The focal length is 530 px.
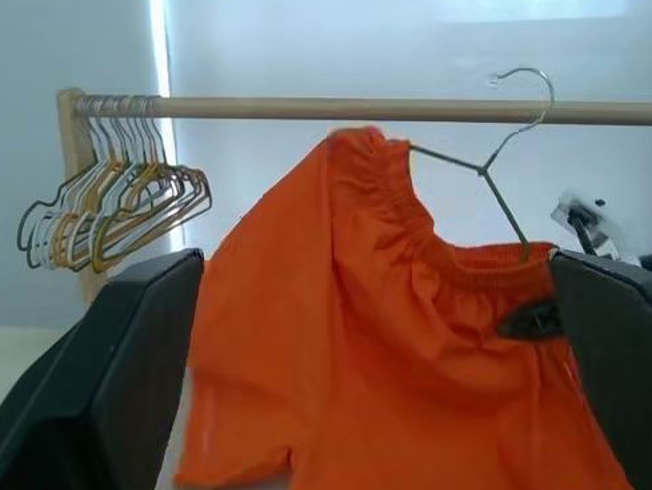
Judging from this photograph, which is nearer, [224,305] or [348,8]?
[224,305]

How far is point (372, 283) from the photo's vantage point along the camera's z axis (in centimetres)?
40.9

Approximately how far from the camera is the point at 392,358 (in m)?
0.42

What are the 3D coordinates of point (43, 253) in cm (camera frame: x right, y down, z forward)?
(-32.4, 0.9, 59.2)

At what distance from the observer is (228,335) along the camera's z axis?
42.7cm

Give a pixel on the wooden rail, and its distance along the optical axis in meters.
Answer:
(300, 108), 0.696 meters

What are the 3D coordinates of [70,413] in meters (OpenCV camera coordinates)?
(-0.030, 0.020, 0.060)

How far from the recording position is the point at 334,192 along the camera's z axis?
42.1 cm

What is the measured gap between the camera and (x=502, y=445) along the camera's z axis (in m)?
0.40

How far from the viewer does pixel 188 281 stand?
0.315ft

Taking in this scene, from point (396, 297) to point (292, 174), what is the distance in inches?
5.20

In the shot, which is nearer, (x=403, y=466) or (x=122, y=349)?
(x=122, y=349)

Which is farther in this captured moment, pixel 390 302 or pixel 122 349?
pixel 390 302

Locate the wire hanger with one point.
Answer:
(483, 168)

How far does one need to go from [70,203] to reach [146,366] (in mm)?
636

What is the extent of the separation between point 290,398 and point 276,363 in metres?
0.03

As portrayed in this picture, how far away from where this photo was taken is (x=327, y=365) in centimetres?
41.5

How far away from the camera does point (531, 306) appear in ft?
1.28

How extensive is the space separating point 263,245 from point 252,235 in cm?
1.2
